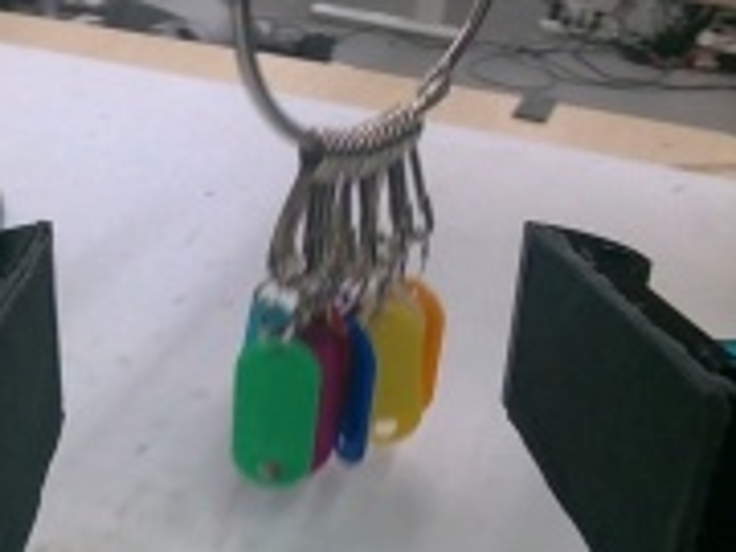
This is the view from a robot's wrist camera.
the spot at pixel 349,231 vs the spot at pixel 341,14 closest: spot at pixel 349,231
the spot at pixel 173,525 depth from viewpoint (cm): 24.5
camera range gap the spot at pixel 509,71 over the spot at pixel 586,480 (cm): 256.9
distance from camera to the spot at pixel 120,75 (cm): 53.2
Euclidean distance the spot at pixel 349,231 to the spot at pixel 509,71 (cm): 254.3
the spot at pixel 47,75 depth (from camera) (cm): 52.1
